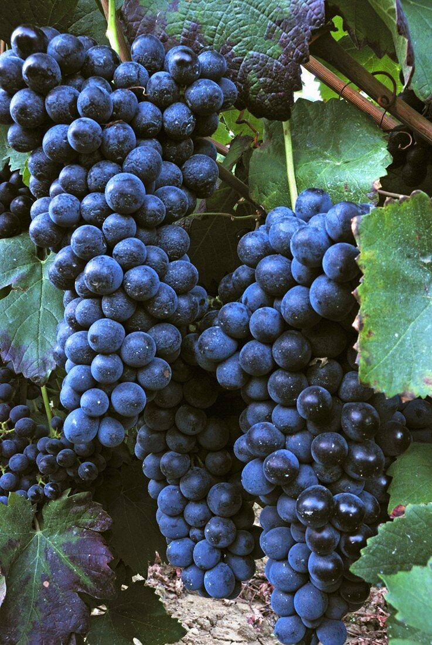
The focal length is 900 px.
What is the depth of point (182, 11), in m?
0.371
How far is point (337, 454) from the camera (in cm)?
32.3
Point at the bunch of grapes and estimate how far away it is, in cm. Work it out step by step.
Location: (199, 482)
Edges: (186, 337), (223, 597)
Size in the image = √((223 − 186)² + (597 − 337)²) = 263 px
Actual size ≈ 10.8 cm
Distance = focal length × actual size ÷ size in the image = 900 × 10.8 ÷ 263 = 37.0 cm
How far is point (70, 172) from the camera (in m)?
0.336
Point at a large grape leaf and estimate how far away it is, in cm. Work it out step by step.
Location: (320, 154)
Edges: (249, 172), (384, 140)
Size in the image = √((384 − 249)² + (172 − 140)²) = 139 px
Actual size ≈ 6.2 cm
Distance = focal length × actual size ÷ size in the image = 900 × 6.2 ÷ 139 = 40.1 cm
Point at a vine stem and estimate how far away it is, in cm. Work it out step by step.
Location: (290, 163)
Edges: (285, 121), (293, 207)
Size in the image = √((293 − 285)² + (207 − 121)²) = 86 px
Actual size ≈ 3.8 cm
Distance = focal length × actual size ÷ size in the image = 900 × 3.8 ÷ 86 = 39.8 cm
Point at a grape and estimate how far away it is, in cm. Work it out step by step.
Location: (342, 221)
Edges: (336, 241), (346, 202)
Size in the image = √((346 − 336)² + (241 − 202)²) = 40 px
Actual size ≈ 1.4 cm
Distance = focal length × actual size ÷ size in the image = 900 × 1.4 ÷ 40 = 31.5 cm
